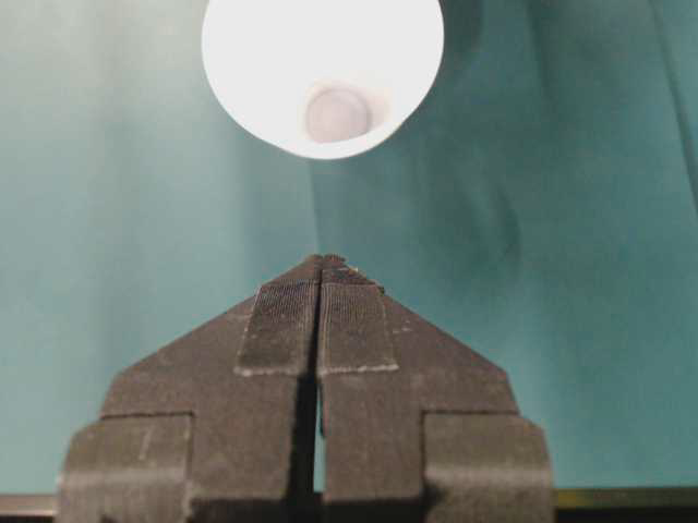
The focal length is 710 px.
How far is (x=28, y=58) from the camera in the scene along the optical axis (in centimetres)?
31.4

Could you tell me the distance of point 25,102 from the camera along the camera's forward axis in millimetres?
311

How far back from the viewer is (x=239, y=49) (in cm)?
25.0

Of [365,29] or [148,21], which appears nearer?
[365,29]

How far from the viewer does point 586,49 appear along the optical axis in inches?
12.01

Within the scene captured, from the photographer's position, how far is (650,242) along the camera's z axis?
292 mm

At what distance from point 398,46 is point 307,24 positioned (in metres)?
0.037

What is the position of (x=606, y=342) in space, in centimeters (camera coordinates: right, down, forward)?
(10.6, 2.9, 28.7)

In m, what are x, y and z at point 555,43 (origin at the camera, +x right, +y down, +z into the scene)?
(0.091, -0.099, 0.306)

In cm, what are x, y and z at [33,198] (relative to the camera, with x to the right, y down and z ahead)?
(-13.4, -3.1, 30.5)

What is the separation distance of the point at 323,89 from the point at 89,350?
148 millimetres

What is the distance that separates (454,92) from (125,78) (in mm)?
143

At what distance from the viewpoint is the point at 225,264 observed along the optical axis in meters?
0.297

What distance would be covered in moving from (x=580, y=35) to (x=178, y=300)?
0.676ft

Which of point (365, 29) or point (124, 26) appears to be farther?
point (124, 26)

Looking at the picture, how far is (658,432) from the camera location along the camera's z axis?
0.281 metres

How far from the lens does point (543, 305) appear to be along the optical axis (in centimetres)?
29.0

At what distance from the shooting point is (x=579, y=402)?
284 millimetres

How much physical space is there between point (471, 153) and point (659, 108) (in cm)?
8.2

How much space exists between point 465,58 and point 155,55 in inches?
5.34
